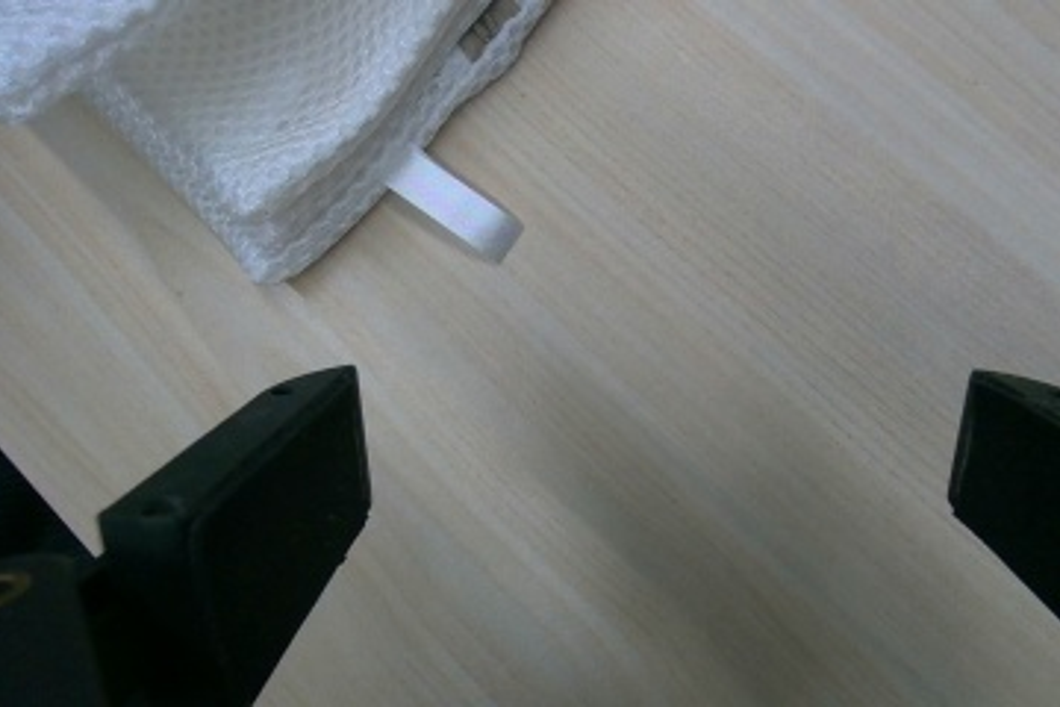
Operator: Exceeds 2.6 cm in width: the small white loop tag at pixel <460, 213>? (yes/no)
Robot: No.
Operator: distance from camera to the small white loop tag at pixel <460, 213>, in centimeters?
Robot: That's 14.2 cm.
